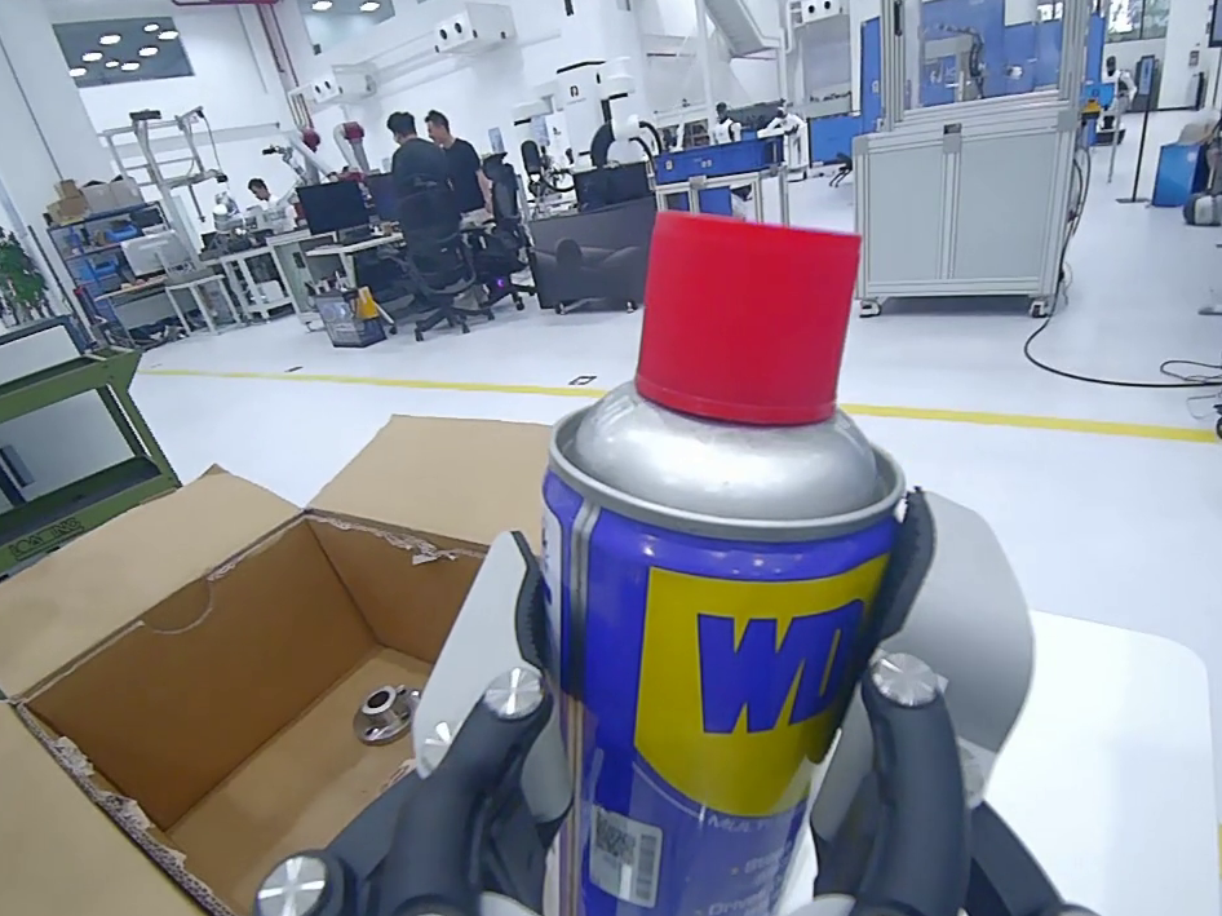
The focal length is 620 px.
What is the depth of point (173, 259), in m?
5.104
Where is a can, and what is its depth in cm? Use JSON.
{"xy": [726, 464], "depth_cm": 8.8}
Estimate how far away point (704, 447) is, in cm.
8.9
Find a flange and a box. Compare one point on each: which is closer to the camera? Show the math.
Flange: pixel (384, 713), depth ≈ 49.6 cm
Box: pixel (72, 889), depth ≈ 24.7 cm
Compare the depths: 24.7 < 49.6
Closer: box
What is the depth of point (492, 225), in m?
4.348
